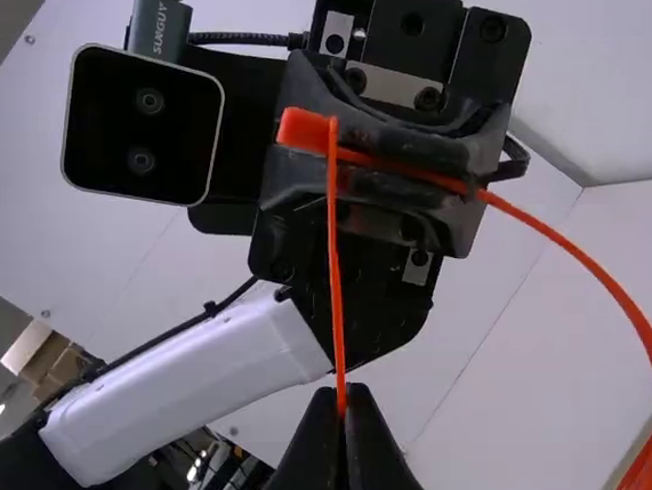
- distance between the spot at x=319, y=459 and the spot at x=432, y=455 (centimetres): 78.9
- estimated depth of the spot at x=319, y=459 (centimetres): 6.3
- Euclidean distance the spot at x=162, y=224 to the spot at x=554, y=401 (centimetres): 67.3
